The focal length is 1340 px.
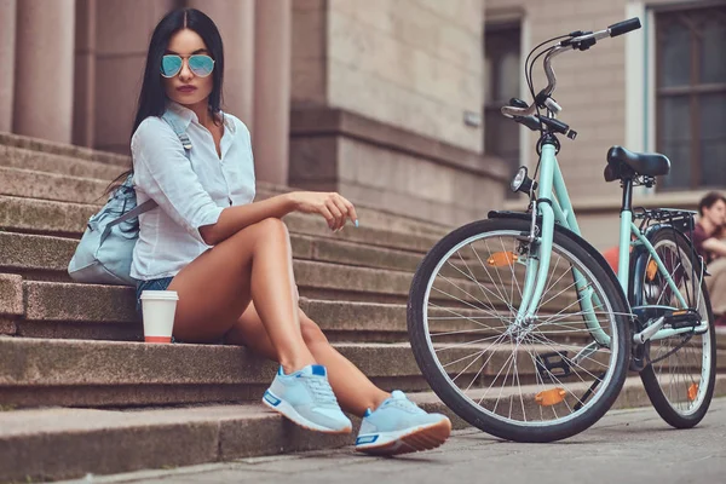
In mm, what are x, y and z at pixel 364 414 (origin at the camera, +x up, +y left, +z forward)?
(-528, -6, 4117)

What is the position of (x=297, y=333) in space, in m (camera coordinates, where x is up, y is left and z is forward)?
(-0.28, 0.20, 4.16)

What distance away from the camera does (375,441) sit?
157 inches

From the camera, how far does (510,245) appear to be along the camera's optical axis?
4719mm

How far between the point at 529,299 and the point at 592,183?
1246 cm

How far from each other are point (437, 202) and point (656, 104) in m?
5.13

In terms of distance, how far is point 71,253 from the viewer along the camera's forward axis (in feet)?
17.1

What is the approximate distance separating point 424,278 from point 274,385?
0.65 meters

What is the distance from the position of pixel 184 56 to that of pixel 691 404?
255cm

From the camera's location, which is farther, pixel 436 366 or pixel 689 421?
pixel 689 421

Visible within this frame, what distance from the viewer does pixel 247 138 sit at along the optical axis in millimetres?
4887

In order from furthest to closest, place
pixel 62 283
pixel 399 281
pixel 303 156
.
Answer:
pixel 303 156
pixel 399 281
pixel 62 283

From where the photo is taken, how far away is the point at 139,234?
4.67 metres

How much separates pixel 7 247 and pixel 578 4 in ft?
43.4

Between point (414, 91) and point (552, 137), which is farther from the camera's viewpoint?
point (414, 91)

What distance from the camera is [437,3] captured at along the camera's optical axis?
534 inches

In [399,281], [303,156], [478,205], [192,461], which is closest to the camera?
[192,461]

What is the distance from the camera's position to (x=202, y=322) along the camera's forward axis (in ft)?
14.9

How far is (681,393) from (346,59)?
6.88m

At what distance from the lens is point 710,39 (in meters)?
16.7

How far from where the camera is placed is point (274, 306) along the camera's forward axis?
165 inches

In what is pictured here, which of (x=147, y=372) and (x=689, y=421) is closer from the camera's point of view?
(x=147, y=372)

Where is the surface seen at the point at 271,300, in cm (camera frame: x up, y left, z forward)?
(-18, 29, 420)
